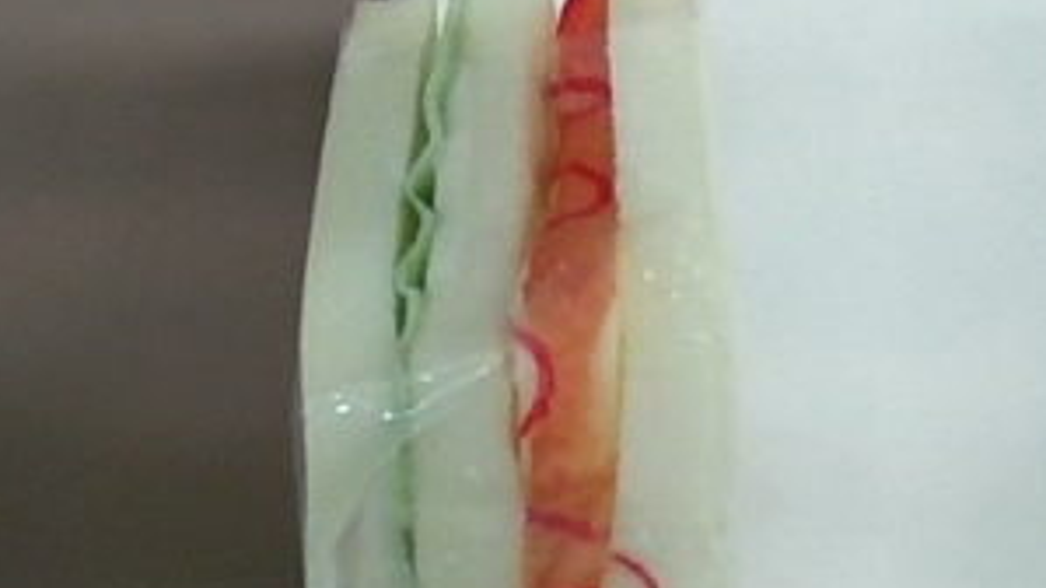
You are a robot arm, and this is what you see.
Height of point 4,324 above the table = 0.000m.
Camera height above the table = 0.332m.
